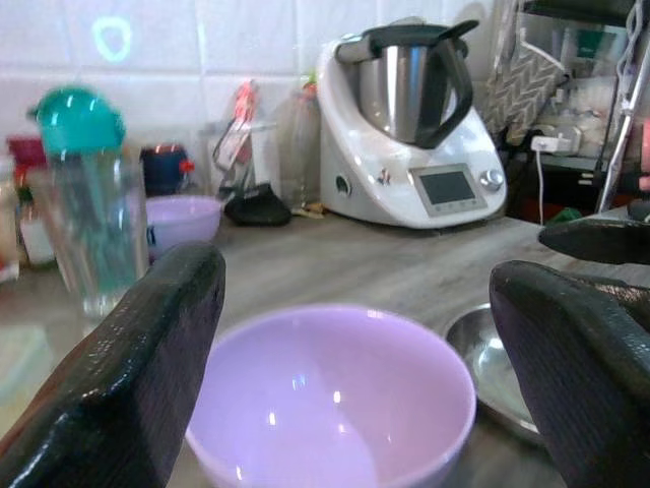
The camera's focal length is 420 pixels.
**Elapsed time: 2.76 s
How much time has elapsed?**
The elapsed time is 2.76 s.

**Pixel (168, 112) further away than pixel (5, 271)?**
Yes.

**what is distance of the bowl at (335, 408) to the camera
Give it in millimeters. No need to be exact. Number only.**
264

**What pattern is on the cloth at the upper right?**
Zigzag or chevron stripes

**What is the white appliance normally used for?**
Blending and cooking food

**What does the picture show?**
A kitchen counter with bowls, a clear glass and a white food processor, seen between dark gripper fingers.

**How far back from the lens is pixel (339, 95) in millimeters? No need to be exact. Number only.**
676

